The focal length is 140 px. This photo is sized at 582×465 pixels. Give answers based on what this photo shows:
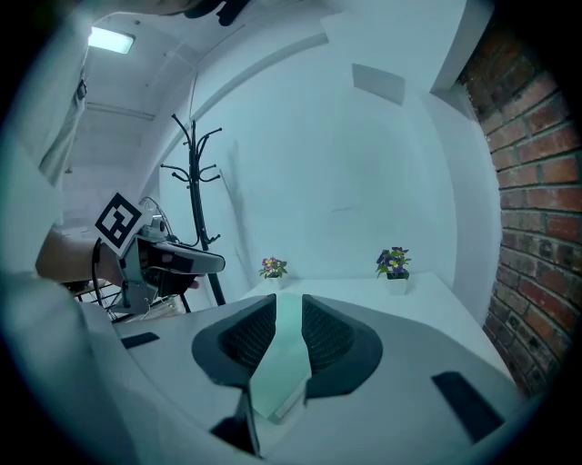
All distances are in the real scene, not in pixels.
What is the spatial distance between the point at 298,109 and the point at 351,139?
322mm

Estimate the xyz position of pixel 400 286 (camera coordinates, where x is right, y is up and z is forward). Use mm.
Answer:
(347, -183, 338)

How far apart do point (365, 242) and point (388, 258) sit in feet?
0.531

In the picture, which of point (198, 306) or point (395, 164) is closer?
point (395, 164)

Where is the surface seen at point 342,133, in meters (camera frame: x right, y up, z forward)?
(0.230, 0.410, 0.503)

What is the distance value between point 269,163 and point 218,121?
0.663m

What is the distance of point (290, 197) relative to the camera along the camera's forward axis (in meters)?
0.645

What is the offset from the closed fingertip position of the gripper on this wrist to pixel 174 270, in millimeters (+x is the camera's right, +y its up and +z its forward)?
(-135, 1, 29)

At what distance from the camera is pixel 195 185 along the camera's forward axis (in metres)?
0.613

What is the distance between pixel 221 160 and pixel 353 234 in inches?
36.59

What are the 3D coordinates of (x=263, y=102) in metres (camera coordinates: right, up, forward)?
(-0.156, 0.760, 0.642)

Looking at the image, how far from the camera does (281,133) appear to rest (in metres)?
0.623

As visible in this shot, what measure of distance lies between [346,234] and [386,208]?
0.191m

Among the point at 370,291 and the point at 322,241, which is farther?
the point at 322,241

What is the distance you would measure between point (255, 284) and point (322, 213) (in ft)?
1.969

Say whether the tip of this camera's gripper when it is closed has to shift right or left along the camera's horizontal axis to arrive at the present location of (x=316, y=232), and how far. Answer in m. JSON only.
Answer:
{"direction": "right", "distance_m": 0.128}

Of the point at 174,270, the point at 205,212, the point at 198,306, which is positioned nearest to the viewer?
the point at 174,270

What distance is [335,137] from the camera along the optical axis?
52.0cm

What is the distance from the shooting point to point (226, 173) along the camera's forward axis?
81.3 cm

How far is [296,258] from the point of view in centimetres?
66.9

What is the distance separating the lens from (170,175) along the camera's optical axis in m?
1.206

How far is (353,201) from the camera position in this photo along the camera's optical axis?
52.6 cm

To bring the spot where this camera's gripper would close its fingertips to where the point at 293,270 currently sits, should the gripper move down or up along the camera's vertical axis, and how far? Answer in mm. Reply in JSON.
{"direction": "down", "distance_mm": 163}

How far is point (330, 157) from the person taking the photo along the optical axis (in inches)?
21.33

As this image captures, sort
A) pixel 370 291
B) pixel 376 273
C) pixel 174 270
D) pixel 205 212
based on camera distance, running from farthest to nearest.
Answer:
1. pixel 205 212
2. pixel 376 273
3. pixel 370 291
4. pixel 174 270

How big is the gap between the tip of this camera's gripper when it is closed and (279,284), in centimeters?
51.8

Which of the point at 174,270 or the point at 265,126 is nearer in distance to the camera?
the point at 174,270
